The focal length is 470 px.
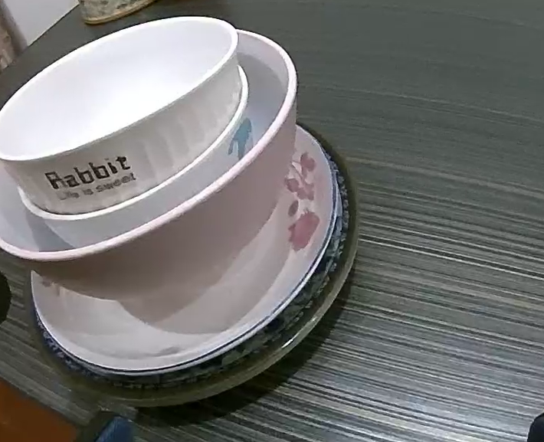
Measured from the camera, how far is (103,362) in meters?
0.200

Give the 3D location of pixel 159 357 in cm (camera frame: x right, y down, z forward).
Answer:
(-5.0, 5.8, 19.7)

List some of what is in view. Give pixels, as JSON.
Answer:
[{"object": "dark-rimmed glass plate", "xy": [326, 286]}]

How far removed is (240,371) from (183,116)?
4.16 inches

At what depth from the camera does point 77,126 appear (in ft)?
0.690

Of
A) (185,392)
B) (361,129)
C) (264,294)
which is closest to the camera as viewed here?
(185,392)

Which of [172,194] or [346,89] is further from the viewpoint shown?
[346,89]

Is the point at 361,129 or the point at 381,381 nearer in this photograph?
the point at 381,381

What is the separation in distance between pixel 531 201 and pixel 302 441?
0.589ft

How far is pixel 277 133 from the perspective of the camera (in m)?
0.156

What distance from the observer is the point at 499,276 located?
21.6 cm

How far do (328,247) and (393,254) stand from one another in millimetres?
41

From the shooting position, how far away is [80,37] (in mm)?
540

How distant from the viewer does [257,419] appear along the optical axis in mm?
198

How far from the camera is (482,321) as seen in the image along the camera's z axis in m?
0.203

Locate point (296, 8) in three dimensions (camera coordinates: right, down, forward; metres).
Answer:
(0.020, -0.214, 0.443)

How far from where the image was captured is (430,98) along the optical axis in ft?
1.026

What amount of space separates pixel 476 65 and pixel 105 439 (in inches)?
13.84
